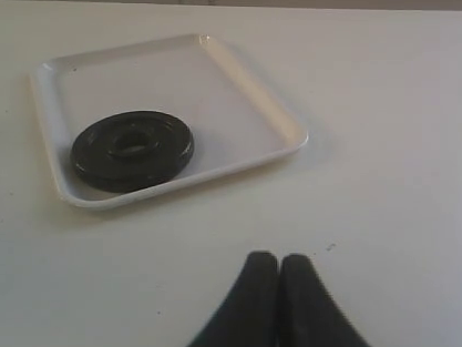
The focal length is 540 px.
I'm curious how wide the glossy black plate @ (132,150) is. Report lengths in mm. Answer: 94 millimetres
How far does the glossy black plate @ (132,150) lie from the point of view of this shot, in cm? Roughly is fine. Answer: 43 centimetres
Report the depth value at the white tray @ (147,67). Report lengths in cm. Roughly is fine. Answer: 57 centimetres
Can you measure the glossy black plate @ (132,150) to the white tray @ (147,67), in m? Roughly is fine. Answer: 0.17 metres
